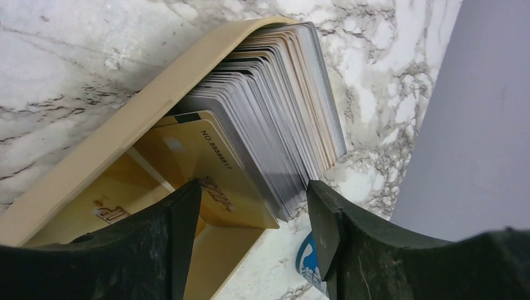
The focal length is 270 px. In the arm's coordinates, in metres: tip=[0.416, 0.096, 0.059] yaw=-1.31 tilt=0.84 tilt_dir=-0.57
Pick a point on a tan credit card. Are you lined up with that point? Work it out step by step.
Tan credit card: pixel (203, 154)
Where the gripper would land if lowered straight down: (254, 185)
Error right in the picture ≈ -0.028 m
Error up in the picture ≈ 0.025 m
Picture right, in the arm's axes = (cos(yaw), sin(yaw)) = (cos(-1.31), sin(-1.31)) = (0.258, -0.966)
Picture up, in the arm's axes = (-sin(yaw), cos(yaw)) = (0.966, 0.258)
Move = error right × picture right + error up × picture up = -0.028 × (0.258, -0.966) + 0.025 × (0.966, 0.258) = (0.017, 0.033) m
Goal = tip + move = (0.416, 0.096) + (0.017, 0.033) = (0.433, 0.129) m
Length of the move = √(0.017² + 0.033²) = 0.037 m
Lined up (within 0.02 m)? 0.037 ≥ 0.02, so no
